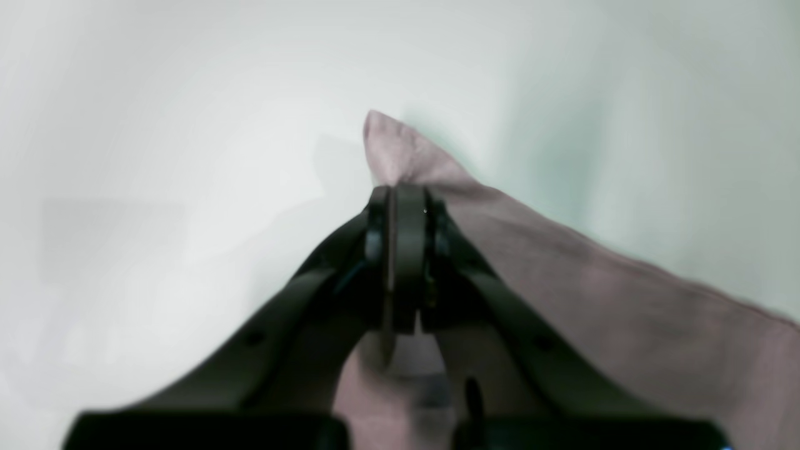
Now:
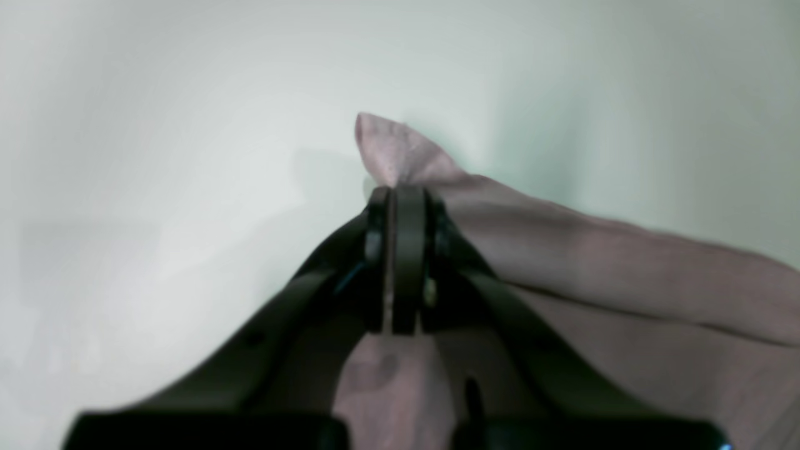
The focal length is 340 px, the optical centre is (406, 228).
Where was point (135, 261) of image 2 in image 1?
[122, 341]
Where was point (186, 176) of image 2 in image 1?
[173, 248]
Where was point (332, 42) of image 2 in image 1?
[327, 94]
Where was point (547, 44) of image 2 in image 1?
[563, 82]
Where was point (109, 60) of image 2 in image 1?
[89, 128]
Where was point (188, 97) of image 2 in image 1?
[174, 163]
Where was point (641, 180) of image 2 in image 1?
[667, 226]
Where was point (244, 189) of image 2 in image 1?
[234, 259]
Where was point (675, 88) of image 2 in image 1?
[705, 122]
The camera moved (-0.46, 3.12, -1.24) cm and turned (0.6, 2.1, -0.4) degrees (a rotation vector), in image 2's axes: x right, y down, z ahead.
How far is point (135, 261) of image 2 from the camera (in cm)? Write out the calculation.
Match in image 1: (122, 341)
Lens distortion: small
With the camera's turn undone = (122, 341) rotated by (-0.6, -2.1, 0.4) degrees = (98, 347)
Disparity in y = 347 - 261 = 86 px
Pixels from centre = 347 - 228 = 119 px
Depth = (focal length * move down - pixels from centre * move ahead) / disparity = (340 * 3.12 - 119 * (-1.24)) / 86 = (1060.8 - (-147.56)) / 86 = 1208.36 / 86 = 14.1 cm
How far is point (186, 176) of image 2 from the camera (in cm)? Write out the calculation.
Match in image 1: (173, 248)
Lens distortion: small
With the camera's turn undone = (173, 248) rotated by (-0.6, -2.1, 0.4) degrees = (154, 250)
Disparity in y = 250 - 176 = 74 px
Pixels from centre = 250 - 228 = 22 px
Depth = (focal length * move down - pixels from centre * move ahead) / disparity = (340 * 3.12 - 22 * (-1.24)) / 74 = (1060.8 - (-27.28)) / 74 = 1088.08 / 74 = 14.7 cm
